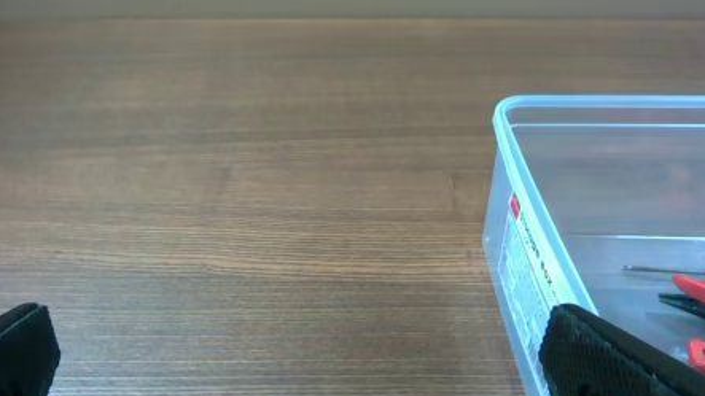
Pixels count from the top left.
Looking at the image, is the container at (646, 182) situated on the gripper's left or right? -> right
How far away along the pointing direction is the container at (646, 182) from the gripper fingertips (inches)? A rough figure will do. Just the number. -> 7
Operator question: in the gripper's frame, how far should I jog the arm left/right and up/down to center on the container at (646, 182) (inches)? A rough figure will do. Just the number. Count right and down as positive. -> [8, 3]
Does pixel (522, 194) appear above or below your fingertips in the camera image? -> above
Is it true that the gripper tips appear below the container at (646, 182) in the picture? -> yes
